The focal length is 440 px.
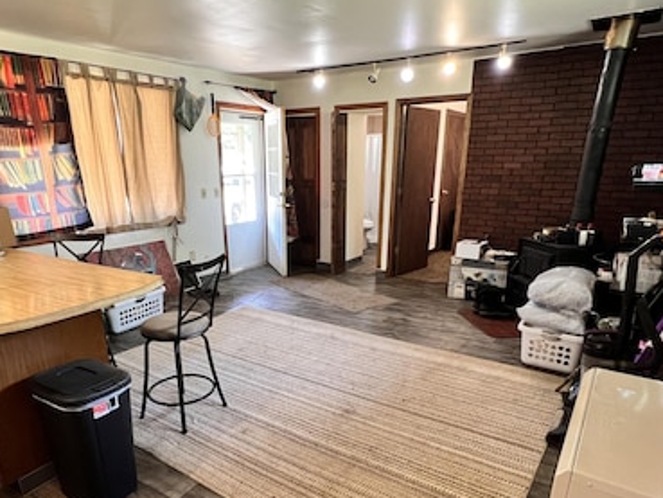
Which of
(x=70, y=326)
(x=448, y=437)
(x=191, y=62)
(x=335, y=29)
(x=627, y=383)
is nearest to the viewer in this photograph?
(x=627, y=383)

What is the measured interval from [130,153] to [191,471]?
3516 mm

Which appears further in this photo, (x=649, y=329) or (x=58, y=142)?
(x=58, y=142)

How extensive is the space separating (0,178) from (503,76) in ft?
15.9

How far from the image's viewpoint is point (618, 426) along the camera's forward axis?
1374mm

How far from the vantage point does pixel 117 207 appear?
4.52m

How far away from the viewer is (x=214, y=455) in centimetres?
226

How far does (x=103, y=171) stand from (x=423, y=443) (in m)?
3.85

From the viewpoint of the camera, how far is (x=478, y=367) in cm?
342

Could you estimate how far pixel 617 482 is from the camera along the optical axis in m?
1.11

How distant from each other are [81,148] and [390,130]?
3.45 m

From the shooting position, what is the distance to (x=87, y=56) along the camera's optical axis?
170 inches

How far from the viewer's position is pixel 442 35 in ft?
13.5

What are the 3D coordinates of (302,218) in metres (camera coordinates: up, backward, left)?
(0.37, -6.57, 0.43)

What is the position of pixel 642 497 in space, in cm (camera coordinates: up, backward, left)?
(-64, -107, -79)

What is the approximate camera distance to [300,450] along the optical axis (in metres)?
2.32

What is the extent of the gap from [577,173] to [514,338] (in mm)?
1867

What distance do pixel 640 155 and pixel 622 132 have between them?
0.90 feet

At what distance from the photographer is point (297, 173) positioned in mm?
6524

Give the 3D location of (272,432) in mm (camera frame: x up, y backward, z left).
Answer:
(-1107, -2484, 357)

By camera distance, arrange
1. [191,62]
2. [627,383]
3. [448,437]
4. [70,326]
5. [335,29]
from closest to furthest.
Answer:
1. [627,383]
2. [70,326]
3. [448,437]
4. [335,29]
5. [191,62]

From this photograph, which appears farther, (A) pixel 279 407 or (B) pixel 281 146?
(B) pixel 281 146

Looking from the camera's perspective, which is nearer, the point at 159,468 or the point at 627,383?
the point at 627,383
